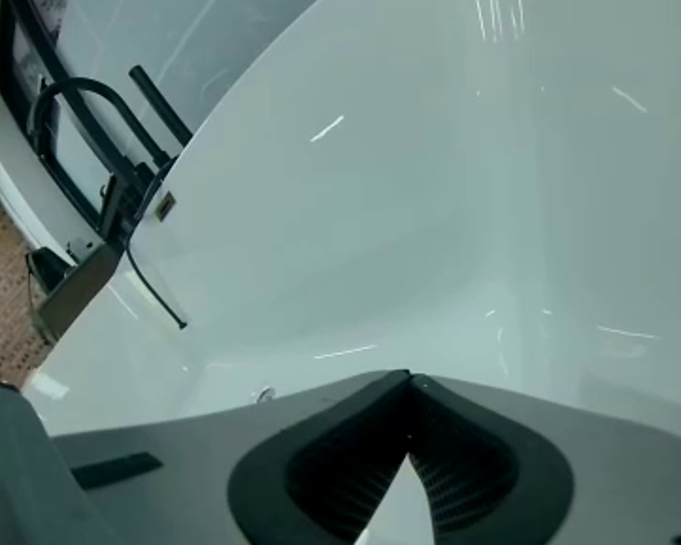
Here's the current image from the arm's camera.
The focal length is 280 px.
Q1. please estimate depth for pixel column 340, row 319
1) 489 mm
2) 961 mm
A1. 1

Q2. how far apart pixel column 340, row 319 and pixel column 280, row 36
1) 248 mm
2) 412 mm
A2. 2

Q3. how far is pixel column 385, row 287 from pixel column 438, row 165 in real life
1) 419 mm
2) 910 mm
3) 193 mm
A3. 3

Q4. How far into the scene is pixel column 483, row 285, counting from the camera?
1) 101 mm
2) 329 mm
3) 594 mm
4) 182 mm
A4. 2

Q5. Distance, pixel column 185, row 247 to pixel column 483, row 285?
1) 570 mm
2) 1140 mm
3) 2282 mm
4) 285 mm
A5. 1

Q6. Give the depth of pixel column 438, row 165 relative to the camera.
1) 268 mm
2) 37 mm
3) 72 mm
4) 139 mm
A6. 1

Q7. How far does the camera sit from pixel column 385, row 287?
1) 924 mm
2) 403 mm
3) 610 mm
4) 1398 mm
A7. 2

Q8. Does pixel column 374, row 12 appear closer to the camera than pixel column 280, row 36 in this picture?
1) No
2) Yes
A8. 2

